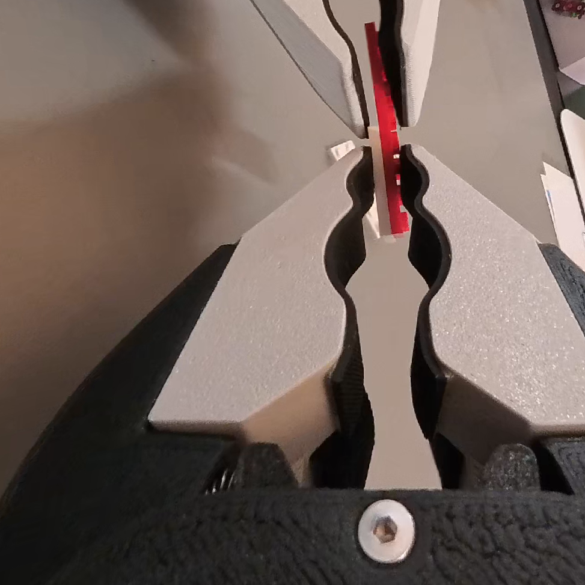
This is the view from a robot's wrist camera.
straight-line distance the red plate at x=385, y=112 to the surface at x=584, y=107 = 44 centimetres
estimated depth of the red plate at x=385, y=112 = 13 centimetres
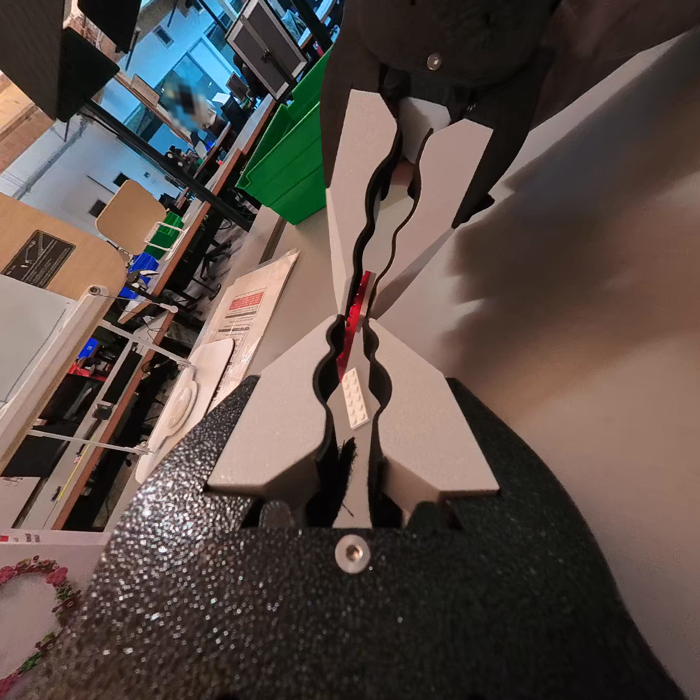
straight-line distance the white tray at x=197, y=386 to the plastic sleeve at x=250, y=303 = 15 centimetres
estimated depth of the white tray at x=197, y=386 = 44 centimetres
